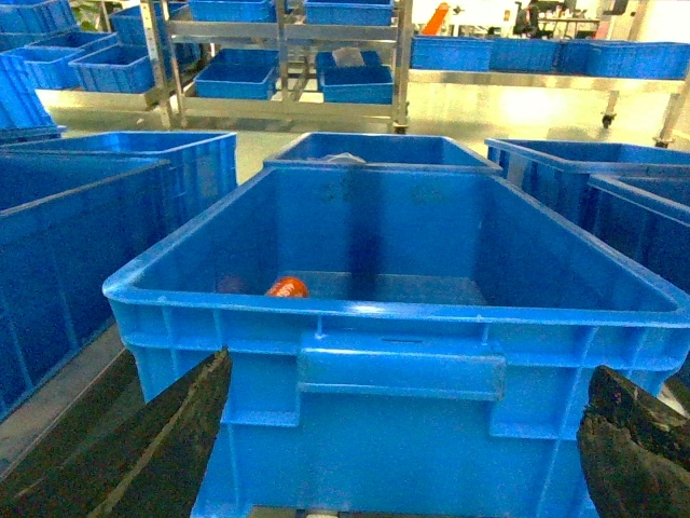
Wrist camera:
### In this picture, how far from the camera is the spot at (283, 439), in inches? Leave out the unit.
9.8

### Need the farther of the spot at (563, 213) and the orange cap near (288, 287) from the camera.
spot at (563, 213)

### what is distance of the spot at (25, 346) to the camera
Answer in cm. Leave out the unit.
37.2

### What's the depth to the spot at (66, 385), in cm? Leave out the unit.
36.9

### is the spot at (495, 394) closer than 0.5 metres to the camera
yep

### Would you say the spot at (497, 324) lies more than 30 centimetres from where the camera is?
nope

